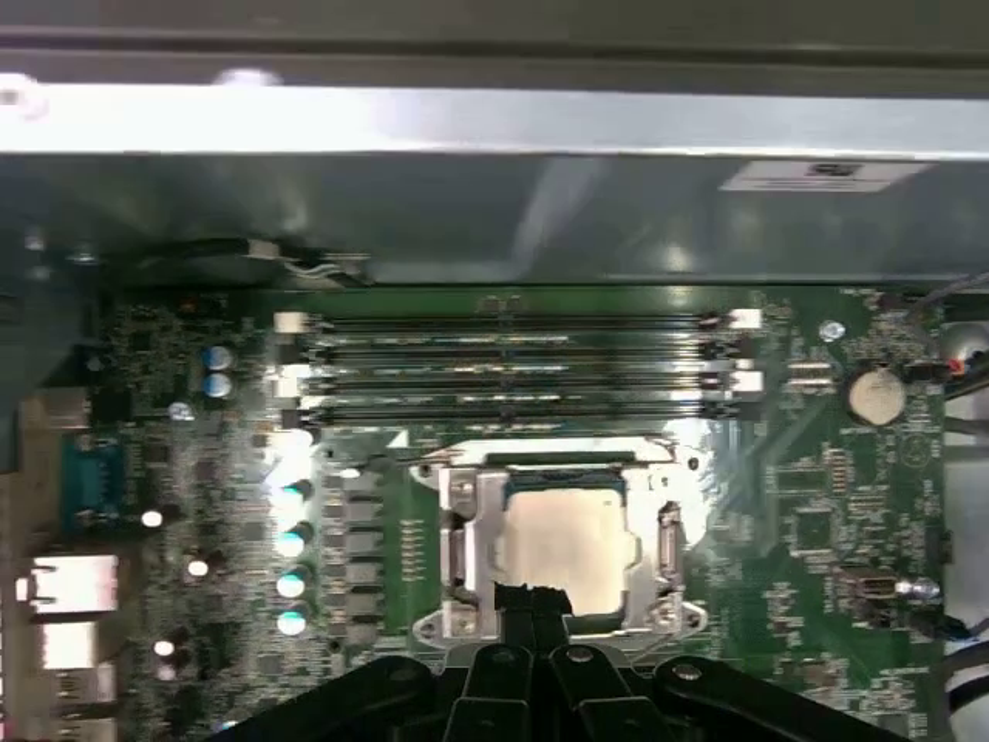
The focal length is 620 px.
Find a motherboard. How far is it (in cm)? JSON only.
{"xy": [306, 478], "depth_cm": 21.2}
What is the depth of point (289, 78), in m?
0.062
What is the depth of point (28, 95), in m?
0.061
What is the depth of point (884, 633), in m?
0.225
